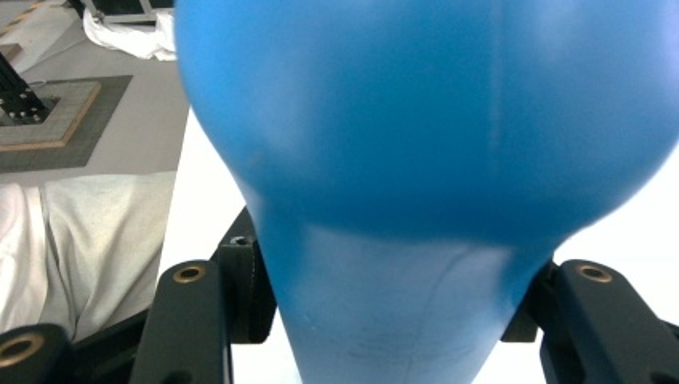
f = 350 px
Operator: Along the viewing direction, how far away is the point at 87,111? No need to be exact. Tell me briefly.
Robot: Relative to the camera, the point at 87,111 sits at a depth of 134 centimetres.
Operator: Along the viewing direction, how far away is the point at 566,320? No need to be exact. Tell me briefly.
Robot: Relative to the camera, the point at 566,320 sits at a depth of 6 centimetres.
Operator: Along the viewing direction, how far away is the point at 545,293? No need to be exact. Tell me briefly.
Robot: Relative to the camera, the point at 545,293 sits at a depth of 7 centimetres.
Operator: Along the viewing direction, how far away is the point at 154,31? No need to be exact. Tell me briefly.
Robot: Relative to the camera, the point at 154,31 sits at a depth of 165 centimetres.
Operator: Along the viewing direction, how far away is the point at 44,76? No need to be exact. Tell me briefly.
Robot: Relative to the camera, the point at 44,76 sits at a depth of 151 centimetres.
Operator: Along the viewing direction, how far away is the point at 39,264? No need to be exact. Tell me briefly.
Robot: Relative to the camera, the point at 39,264 sits at a depth of 32 centimetres.
